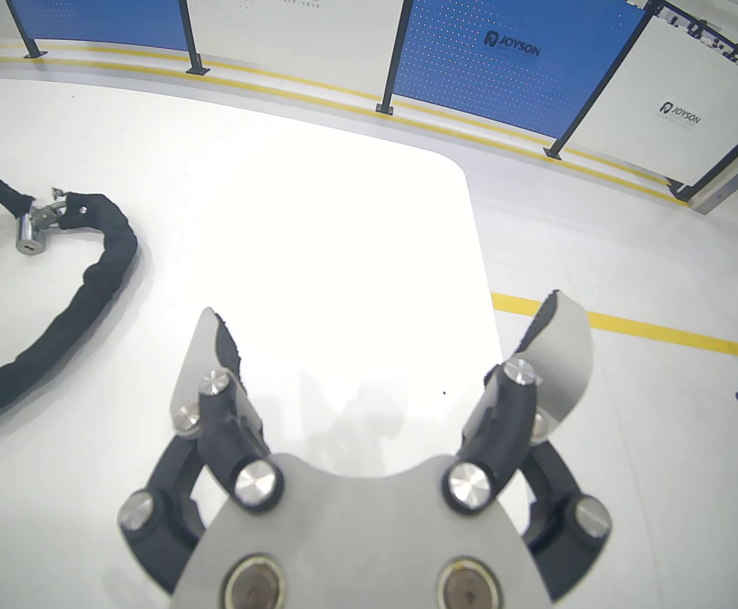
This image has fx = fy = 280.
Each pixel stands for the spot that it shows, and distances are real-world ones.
Operator: What's the straight distance from the point at 144,226 over to the point at 625,57? Roughly is fine.
Robot: The direct distance between the point at 144,226 and the point at 625,57 works out to 280 cm.
Operator: How much farther from the viewer is the point at 114,119 than the point at 144,226? Roughly is fine.
Robot: The offset in depth of the point at 114,119 relative to the point at 144,226 is 7 cm.
Operator: At what distance from the camera does the point at 140,204 appear? Roughly is fine.
Robot: The range from the camera to the point at 140,204 is 27 cm.
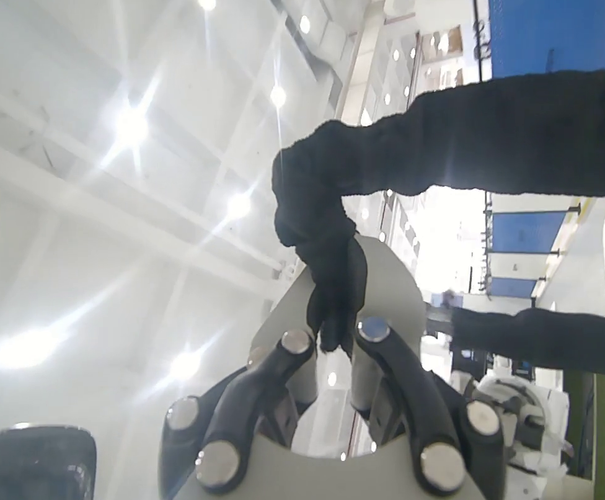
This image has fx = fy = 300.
Operator: What's the straight distance from the point at 530,203 over to the point at 554,2? Roughly is fine.
Robot: The direct distance between the point at 530,203 and the point at 554,2 works out to 222 cm.
Operator: How much farther from the viewer is the point at 502,214 than the point at 554,2? Roughly is fine.
Robot: The offset in depth of the point at 502,214 relative to the point at 554,2 is 194 cm.
Operator: At what distance from the camera does the point at 550,57 appear? Roughly is fine.
Robot: The range from the camera to the point at 550,57 is 193 cm.
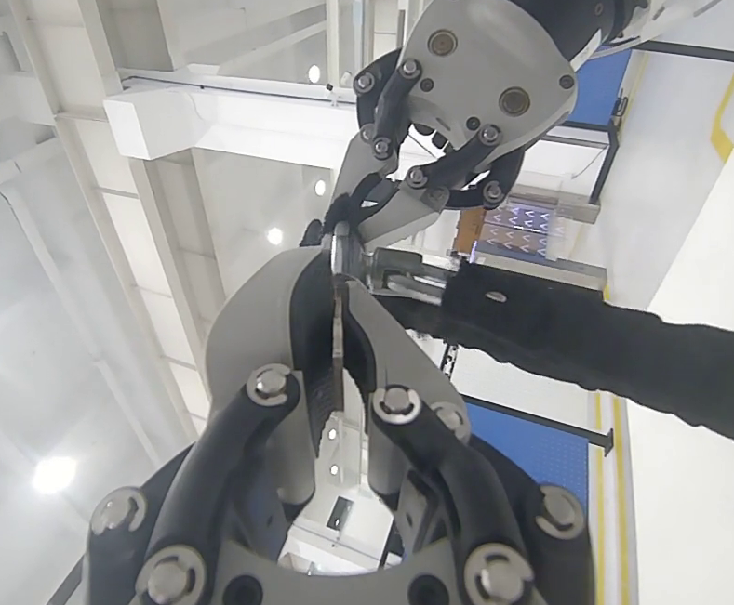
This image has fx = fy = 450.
Operator: What's the straight distance from the point at 547,468 over to the point at 160,117? Roughly is fine.
Robot: The direct distance between the point at 547,468 and the point at 160,117 works out to 507 cm.
Operator: How much farther from the viewer is the point at 160,117 than the point at 687,316? Roughly is fine.
Robot: The offset in depth of the point at 160,117 relative to the point at 687,316 is 428 cm.
Operator: At what distance from the camera does the point at 491,251 appear? Roughly is fine.
Robot: The range from the camera to the point at 491,251 is 380 cm.
